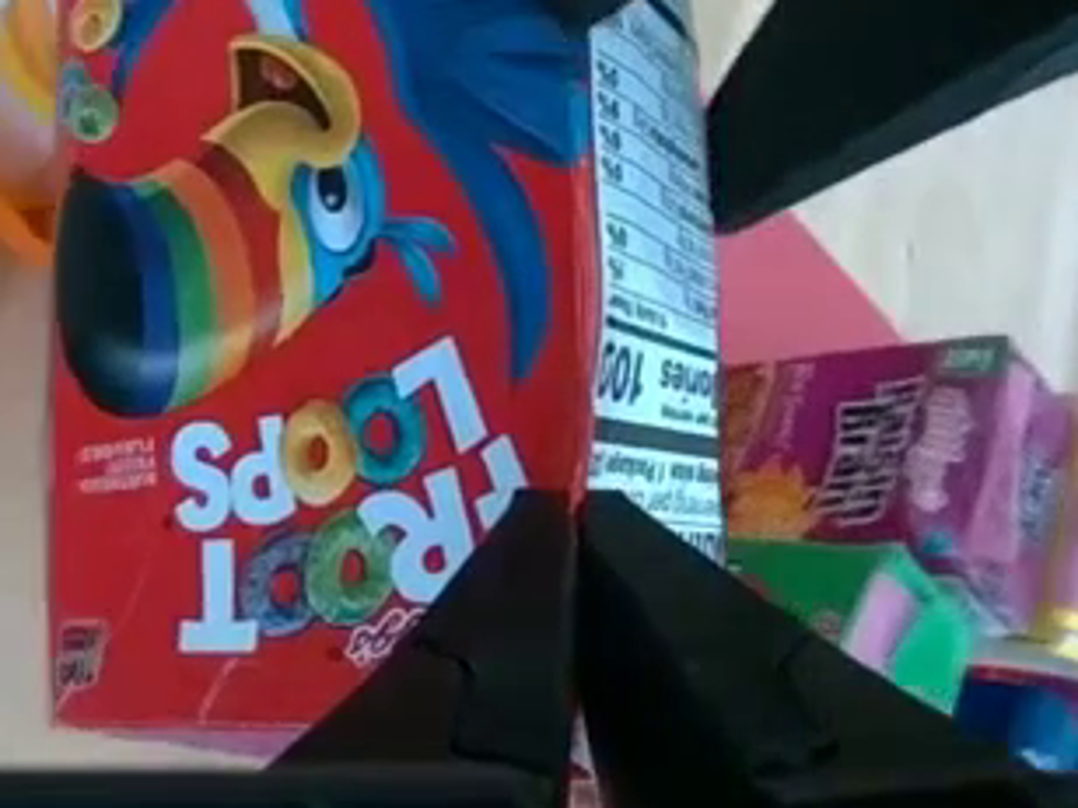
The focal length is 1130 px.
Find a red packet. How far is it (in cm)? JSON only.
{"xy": [390, 285], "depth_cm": 12.0}
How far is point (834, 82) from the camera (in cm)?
13.7
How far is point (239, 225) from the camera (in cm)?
13.0
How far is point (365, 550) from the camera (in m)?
0.12
